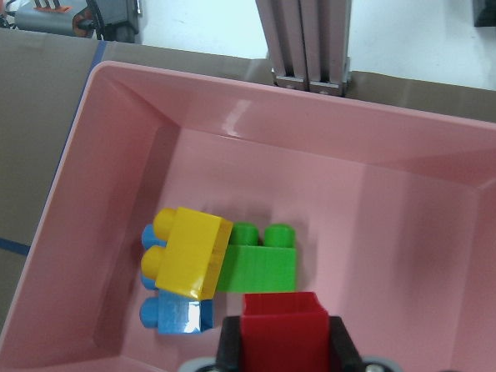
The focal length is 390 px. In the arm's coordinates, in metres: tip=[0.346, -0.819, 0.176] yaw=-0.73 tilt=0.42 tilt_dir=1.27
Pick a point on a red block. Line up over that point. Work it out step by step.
Red block: pixel (283, 325)
Spot straight below the gripper: (281, 339)
Gap right in the image ≈ 0.004 m
Gap up in the image ≈ 0.006 m
Image right, in the arm's axes = (cos(yaw), sin(yaw)) = (cos(-0.73), sin(-0.73)) = (0.745, -0.667)
Image up, in the arm's axes = (-sin(yaw), cos(yaw)) = (0.667, 0.745)
Move = gap right × image right + gap up × image up = 0.004 × (0.745, -0.667) + 0.006 × (0.667, 0.745) = (0.007, 0.002) m
Target = tip + move = (0.346, -0.819) + (0.007, 0.002) = (0.353, -0.817) m
Distance to move = √(0.007² + 0.002²) = 0.007 m
Lined up before moving (within 0.02 m)? 0.007 < 0.02, so yes
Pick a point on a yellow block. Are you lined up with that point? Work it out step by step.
Yellow block: pixel (183, 268)
Spot straight below the gripper: (281, 339)
Gap right in the image ≈ -0.083 m
Gap up in the image ≈ 0.041 m
Image right, in the arm's axes = (cos(yaw), sin(yaw)) = (cos(-0.73), sin(-0.73)) = (0.745, -0.667)
Image up, in the arm's axes = (-sin(yaw), cos(yaw)) = (0.667, 0.745)
Move = gap right × image right + gap up × image up = -0.083 × (0.745, -0.667) + 0.041 × (0.667, 0.745) = (-0.034, 0.086) m
Target = tip + move = (0.346, -0.819) + (-0.034, 0.086) = (0.312, -0.733) m
Distance to move = √((-0.034)² + 0.086²) = 0.092 m
Lined up (within 0.02 m)? 0.092 ≥ 0.02, so no
